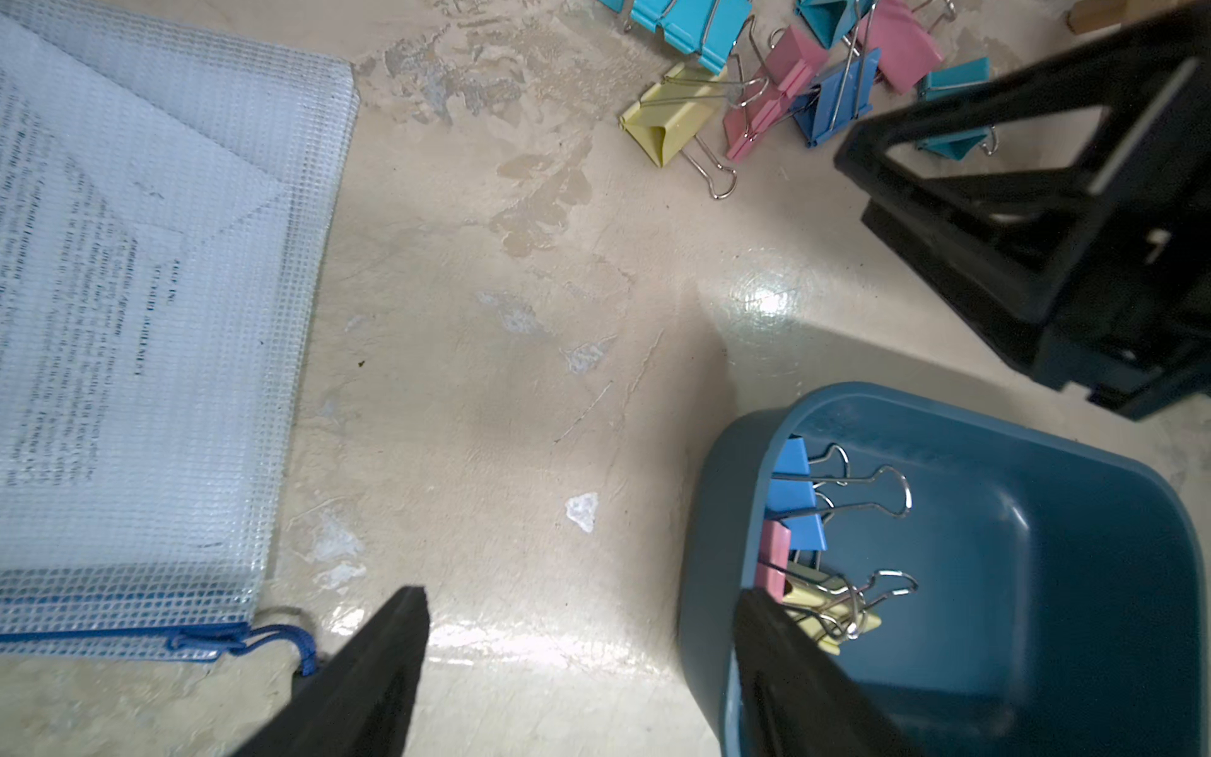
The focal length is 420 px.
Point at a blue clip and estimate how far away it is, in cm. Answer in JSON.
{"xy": [813, 108], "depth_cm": 24.4}
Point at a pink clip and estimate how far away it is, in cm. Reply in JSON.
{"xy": [902, 38], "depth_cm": 25.2}
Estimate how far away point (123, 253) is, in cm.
16.7
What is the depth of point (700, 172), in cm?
23.4
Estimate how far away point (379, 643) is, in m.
0.076
